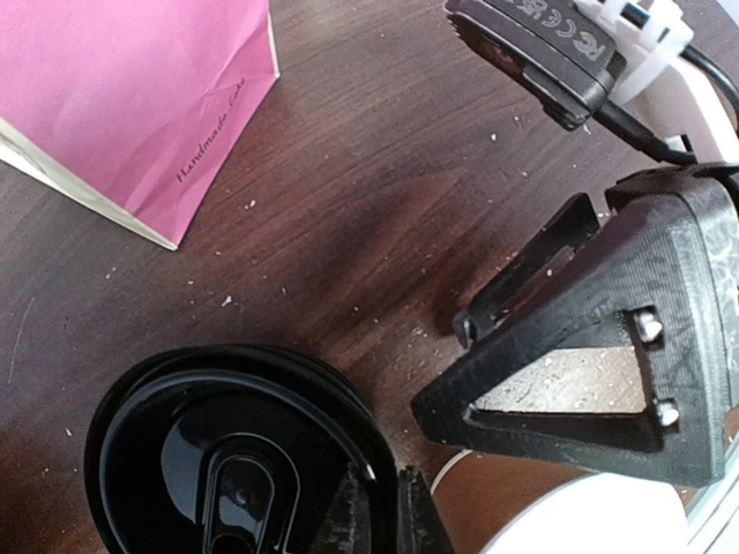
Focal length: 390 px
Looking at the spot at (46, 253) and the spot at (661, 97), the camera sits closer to the spot at (661, 97).
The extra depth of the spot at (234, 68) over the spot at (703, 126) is 6.8 cm.
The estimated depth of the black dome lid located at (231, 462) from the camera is 10.1 cm.
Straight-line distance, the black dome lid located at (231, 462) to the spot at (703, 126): 15.9 cm.
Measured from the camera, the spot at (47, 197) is 16.6 cm away.
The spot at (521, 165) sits 19.3 cm from the camera.
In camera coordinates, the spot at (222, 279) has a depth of 17.1 cm.
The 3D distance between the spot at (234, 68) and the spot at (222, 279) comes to 9.5 cm.
